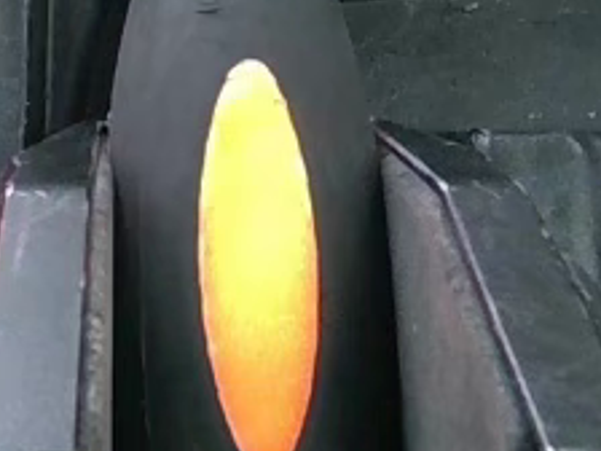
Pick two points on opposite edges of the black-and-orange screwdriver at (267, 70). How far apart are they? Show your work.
True size ≈ 1.9 cm
Endpoints: (118, 72), (357, 69)
Apparent size = sqrt((357 - 118)^2 + (72 - 69)^2) = 239 px
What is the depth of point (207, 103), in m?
0.08
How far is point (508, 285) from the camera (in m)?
0.07
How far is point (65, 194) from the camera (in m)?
0.08
